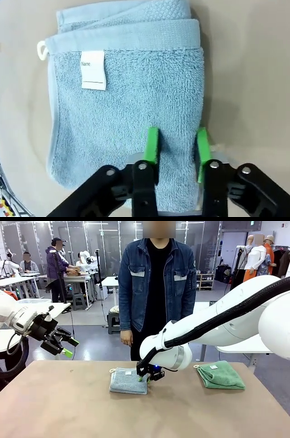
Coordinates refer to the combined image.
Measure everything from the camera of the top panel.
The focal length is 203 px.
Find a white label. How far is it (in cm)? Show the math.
Position in the image: (93, 69)
Edge pixels: (91, 50), (94, 89)
Size in pixels = sqrt((94 - 91)^2 + (89 - 50)^2) = 39 px
True size: about 3.2 cm
Depth = focal length * true size / size in pixels = 203 * 3.2 / 39 = 16.7 cm
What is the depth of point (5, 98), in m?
0.316
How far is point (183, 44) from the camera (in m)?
0.126
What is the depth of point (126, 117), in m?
0.156
